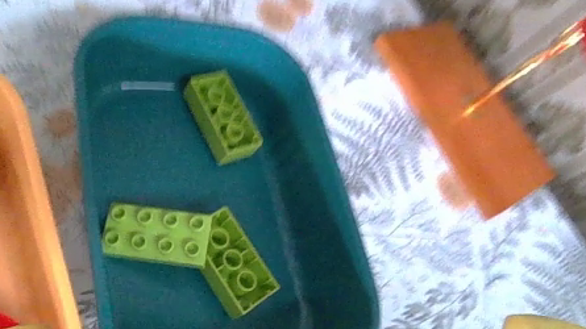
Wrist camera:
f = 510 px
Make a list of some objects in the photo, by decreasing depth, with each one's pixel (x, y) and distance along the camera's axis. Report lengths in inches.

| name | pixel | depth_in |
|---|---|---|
| orange rectangular block | [490, 151] | 20.4 |
| green toy brick | [216, 107] | 15.1 |
| green toy brick | [235, 271] | 13.1 |
| green toy brick | [146, 233] | 12.2 |

